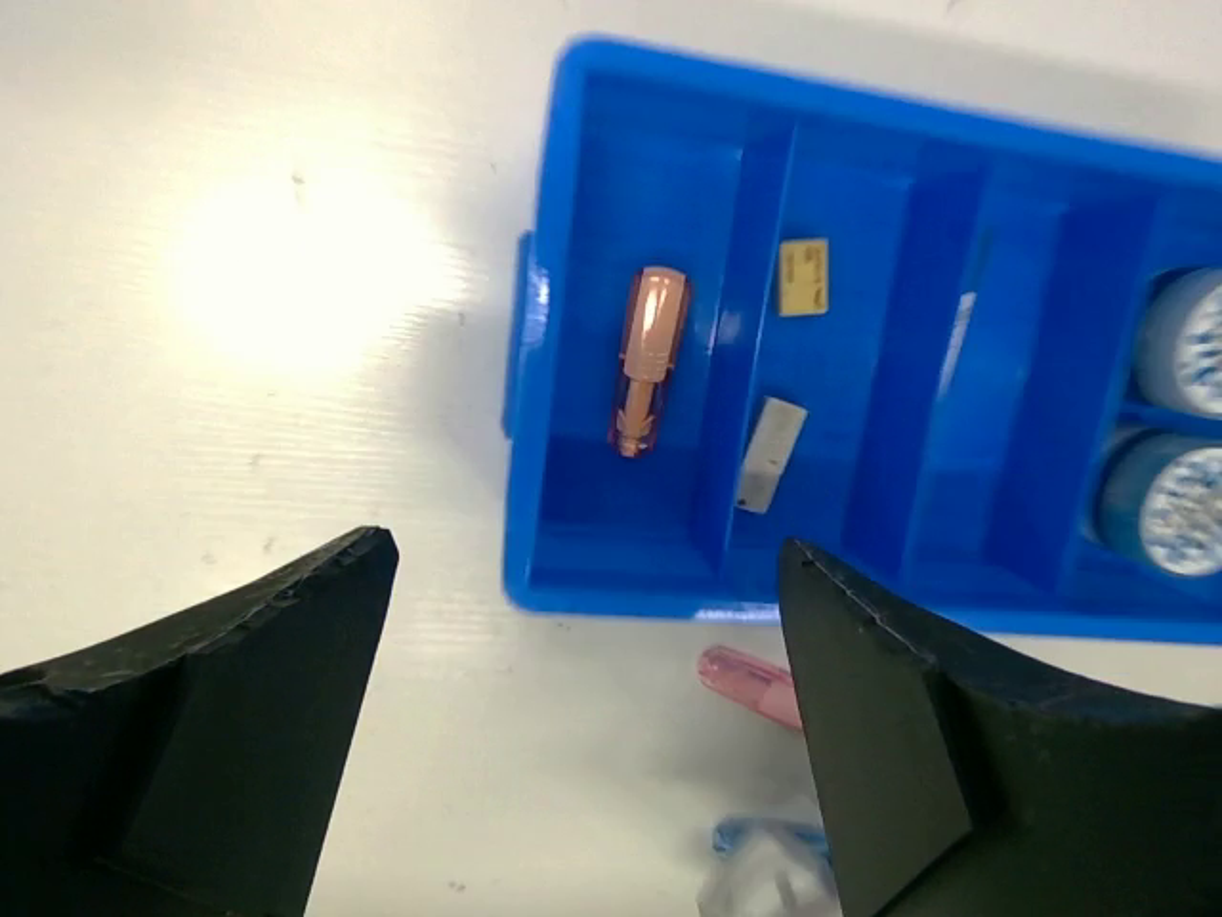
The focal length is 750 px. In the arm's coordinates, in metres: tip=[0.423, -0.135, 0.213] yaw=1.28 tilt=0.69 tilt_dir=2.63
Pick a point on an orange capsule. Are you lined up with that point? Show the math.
Orange capsule: pixel (650, 356)
Going straight down, the gripper lands at: (536, 442)
Gap right in the picture ≈ 0.054 m
Gap up in the picture ≈ 0.026 m
Picture right, in the arm's axes = (cos(yaw), sin(yaw)) = (cos(1.28), sin(1.28)) = (0.287, 0.958)
Picture up, in the arm's axes = (-sin(yaw), cos(yaw)) = (-0.958, 0.287)
Move = gap right · picture right + gap up · picture up = 0.054 · (0.287, 0.958) + 0.026 · (-0.958, 0.287) = (-0.009, 0.059) m
Target = tip + move = (0.423, -0.135) + (-0.009, 0.059) = (0.414, -0.076) m
Length of the move = √((-0.009)² + 0.059²) = 0.060 m
Lined up (within 0.02 m)? 0.060 ≥ 0.02, so no
